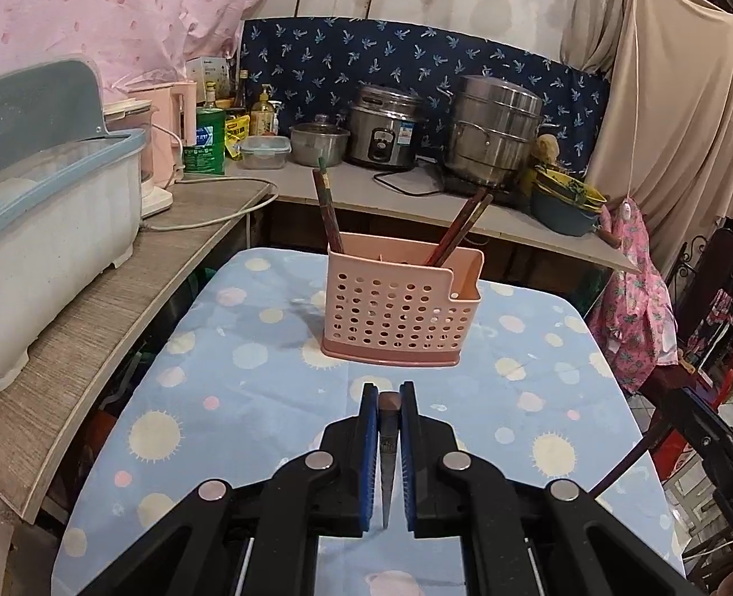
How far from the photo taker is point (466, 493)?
0.065 meters

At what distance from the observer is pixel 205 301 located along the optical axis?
491mm

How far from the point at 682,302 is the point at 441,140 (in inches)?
49.53

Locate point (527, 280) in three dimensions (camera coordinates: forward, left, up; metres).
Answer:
(0.991, -0.493, 0.053)

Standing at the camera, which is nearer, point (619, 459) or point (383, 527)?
point (383, 527)

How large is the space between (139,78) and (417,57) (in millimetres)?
919

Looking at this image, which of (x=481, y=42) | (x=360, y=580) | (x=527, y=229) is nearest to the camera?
(x=360, y=580)

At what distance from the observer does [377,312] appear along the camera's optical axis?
403 mm

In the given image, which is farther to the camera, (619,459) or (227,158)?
(227,158)

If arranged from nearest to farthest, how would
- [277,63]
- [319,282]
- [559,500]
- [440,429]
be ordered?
[559,500] < [440,429] < [319,282] < [277,63]

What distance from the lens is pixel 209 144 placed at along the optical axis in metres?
0.756

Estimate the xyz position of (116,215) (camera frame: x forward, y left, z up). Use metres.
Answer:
(0.368, 0.333, 0.109)

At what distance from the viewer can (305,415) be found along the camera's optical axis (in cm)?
36.3

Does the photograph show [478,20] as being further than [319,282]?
Yes

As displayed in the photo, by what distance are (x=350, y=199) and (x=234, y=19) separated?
878 mm

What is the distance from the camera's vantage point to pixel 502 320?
55.0 centimetres

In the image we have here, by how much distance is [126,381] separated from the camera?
1.718 feet

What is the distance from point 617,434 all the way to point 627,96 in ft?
3.998

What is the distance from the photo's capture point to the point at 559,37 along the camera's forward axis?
0.978m

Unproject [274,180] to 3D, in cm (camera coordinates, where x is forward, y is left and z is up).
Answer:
(86.7, 24.6, 31.0)

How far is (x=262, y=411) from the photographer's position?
1.176 feet

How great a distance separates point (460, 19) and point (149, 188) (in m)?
1.247

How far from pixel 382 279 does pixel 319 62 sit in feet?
3.705
